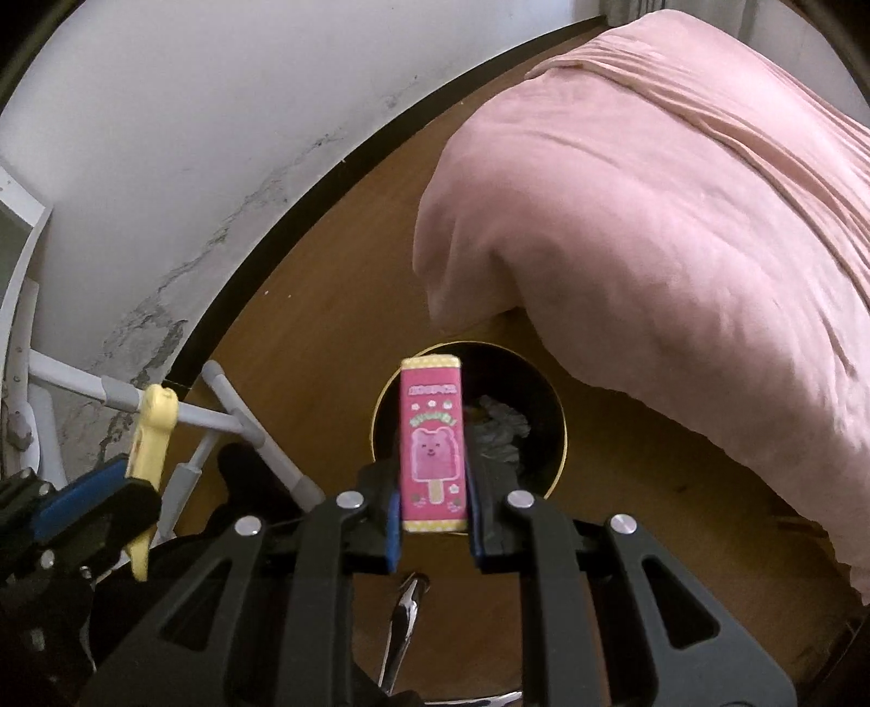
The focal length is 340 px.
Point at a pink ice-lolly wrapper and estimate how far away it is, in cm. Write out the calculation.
Position in the image: (433, 445)
Edges: (400, 444), (463, 442)
Span in pixels = sqrt((463 - 400)^2 + (444 - 442)^2) = 63 px
Real span ≈ 1.7 cm
Depth = focal length * real span / span in pixels = 340 * 1.7 / 63 = 9.2 cm
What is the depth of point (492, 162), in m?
0.27
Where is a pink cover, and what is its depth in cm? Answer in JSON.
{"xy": [666, 199], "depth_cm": 24.6}
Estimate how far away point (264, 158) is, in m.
0.63
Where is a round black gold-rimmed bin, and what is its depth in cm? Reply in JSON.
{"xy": [493, 371], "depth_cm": 47.8}
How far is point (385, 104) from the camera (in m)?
0.79
